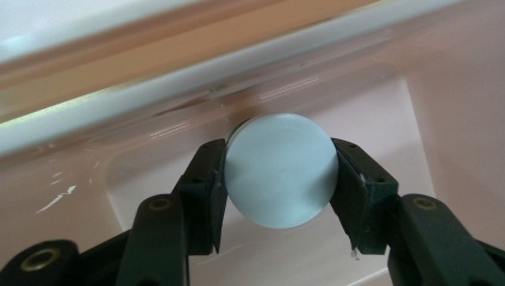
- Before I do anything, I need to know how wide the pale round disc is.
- 39 millimetres
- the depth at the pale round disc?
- 89 millimetres
